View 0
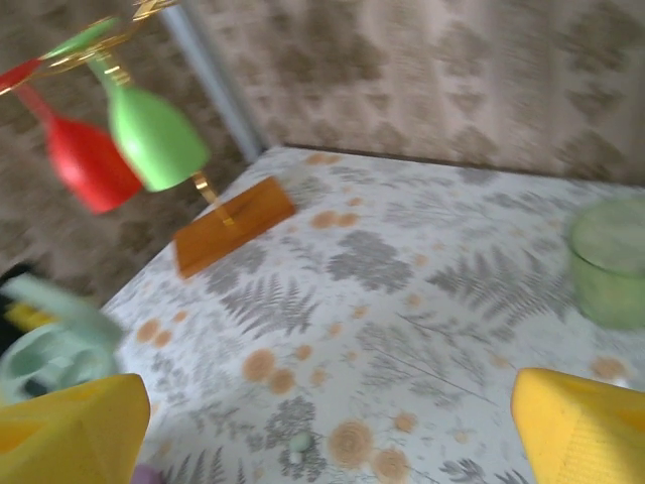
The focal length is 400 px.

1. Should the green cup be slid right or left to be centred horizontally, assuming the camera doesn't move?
Left
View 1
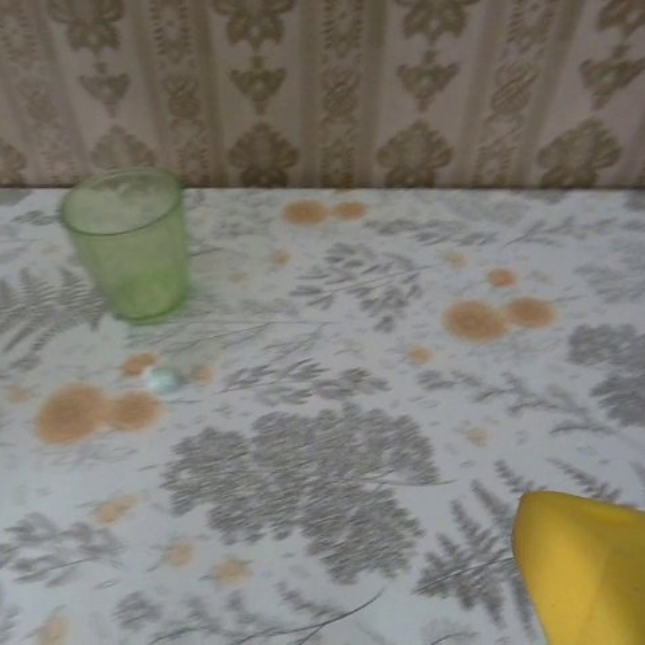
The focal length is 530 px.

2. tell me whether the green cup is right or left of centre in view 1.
Left
